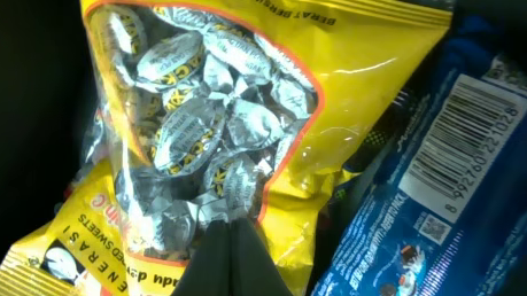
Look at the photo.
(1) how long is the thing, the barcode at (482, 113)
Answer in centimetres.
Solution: 3.7
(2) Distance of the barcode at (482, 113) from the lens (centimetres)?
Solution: 9.6
